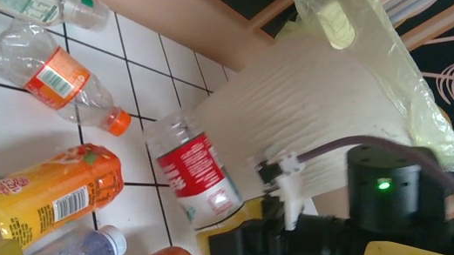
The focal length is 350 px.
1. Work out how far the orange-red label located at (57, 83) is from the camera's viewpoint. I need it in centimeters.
33.4 centimeters
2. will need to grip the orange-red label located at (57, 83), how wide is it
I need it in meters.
0.053 meters
